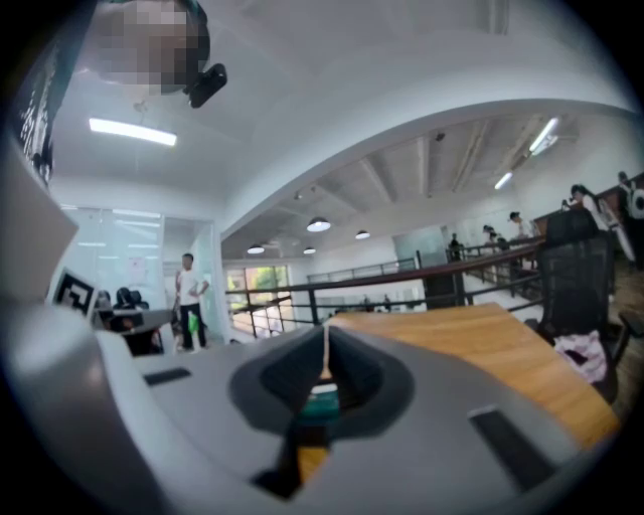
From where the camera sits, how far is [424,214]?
5.711 m

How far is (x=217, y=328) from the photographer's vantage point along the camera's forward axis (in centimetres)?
239.3

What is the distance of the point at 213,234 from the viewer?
8.222 feet

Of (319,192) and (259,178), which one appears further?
(319,192)

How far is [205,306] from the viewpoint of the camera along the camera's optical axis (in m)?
2.655

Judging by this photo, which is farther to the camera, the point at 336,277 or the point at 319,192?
the point at 336,277

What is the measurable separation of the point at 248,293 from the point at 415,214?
21.968 feet

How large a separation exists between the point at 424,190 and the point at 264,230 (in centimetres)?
692.9

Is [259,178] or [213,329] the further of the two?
[213,329]

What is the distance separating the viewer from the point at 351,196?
5.365 meters

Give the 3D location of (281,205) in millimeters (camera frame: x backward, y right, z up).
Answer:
(-5067, -1567, 1668)

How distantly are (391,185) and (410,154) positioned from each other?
1681 mm

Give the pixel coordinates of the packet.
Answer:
[324, 401]

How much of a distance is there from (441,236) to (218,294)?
780.9cm

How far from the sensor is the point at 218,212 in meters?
2.661

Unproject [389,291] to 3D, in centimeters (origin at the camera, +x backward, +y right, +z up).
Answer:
(-595.9, 267.8, -159.6)

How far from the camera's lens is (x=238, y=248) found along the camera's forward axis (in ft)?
18.162

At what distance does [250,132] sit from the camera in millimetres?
2180
